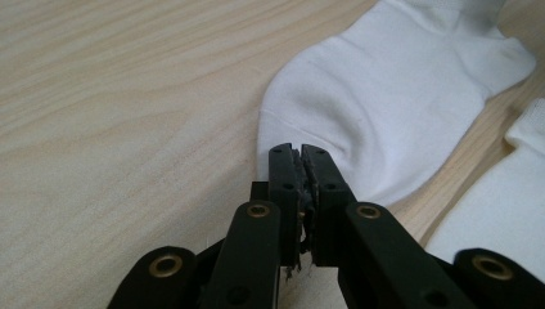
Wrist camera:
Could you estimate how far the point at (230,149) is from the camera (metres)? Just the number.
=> 0.118
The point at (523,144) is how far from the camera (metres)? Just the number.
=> 0.139
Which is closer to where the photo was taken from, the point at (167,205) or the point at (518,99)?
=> point at (167,205)
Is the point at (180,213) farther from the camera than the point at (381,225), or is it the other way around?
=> point at (180,213)
